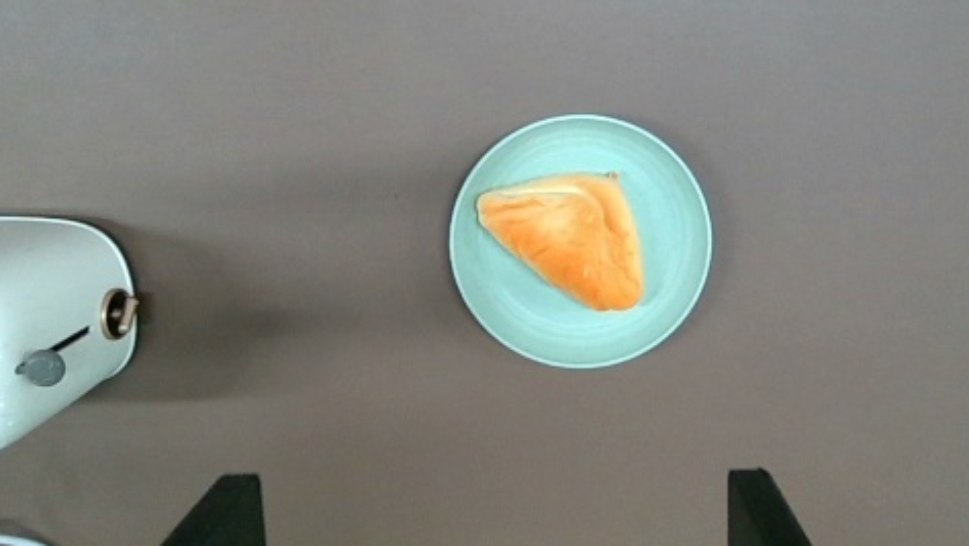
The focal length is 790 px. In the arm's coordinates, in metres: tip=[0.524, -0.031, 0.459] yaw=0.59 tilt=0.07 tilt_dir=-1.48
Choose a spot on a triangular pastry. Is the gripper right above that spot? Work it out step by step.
Triangular pastry: at (565, 240)
Going straight down, the gripper lands at: (562, 151)
Error right in the image ≈ 0.001 m
Error up in the image ≈ -0.061 m
Image right, in the arm's axes = (cos(yaw), sin(yaw)) = (cos(0.59), sin(0.59)) = (0.831, 0.556)
Image up, in the arm's axes = (-sin(yaw), cos(yaw)) = (-0.556, 0.831)
Move = error right × image right + error up × image up = 0.001 × (0.831, 0.556) + (-0.061) × (-0.556, 0.831) = (0.035, -0.050) m
New position = tip + move = (0.524, -0.031) + (0.035, -0.050) = (0.559, -0.081) m
Distance to move = √(0.035² + (-0.050)²) = 0.061 m
Lined up (within 0.02 m)? 0.061 ≥ 0.02, so no
